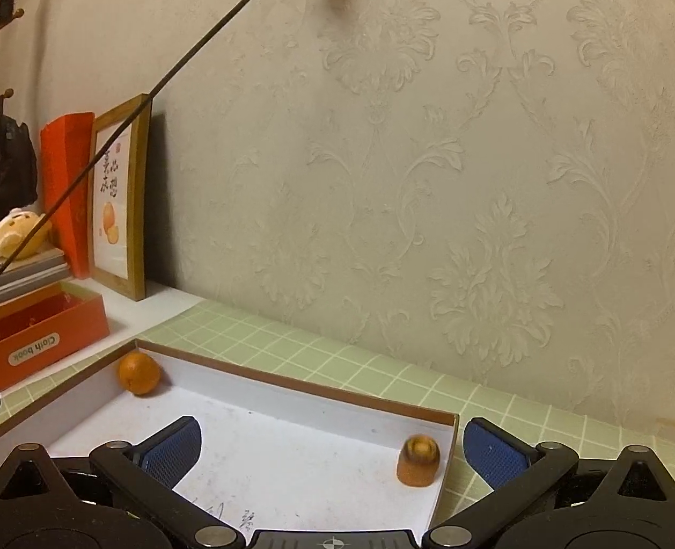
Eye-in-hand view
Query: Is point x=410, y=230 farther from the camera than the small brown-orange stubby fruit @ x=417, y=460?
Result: Yes
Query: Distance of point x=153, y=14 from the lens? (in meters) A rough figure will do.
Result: I'd say 0.57 m.
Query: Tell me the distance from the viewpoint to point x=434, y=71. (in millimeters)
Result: Close to 350 mm.
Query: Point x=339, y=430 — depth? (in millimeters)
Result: About 310 mm from the camera.
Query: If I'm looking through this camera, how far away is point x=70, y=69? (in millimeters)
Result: Somewhere near 842 mm.
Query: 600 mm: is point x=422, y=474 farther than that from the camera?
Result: No
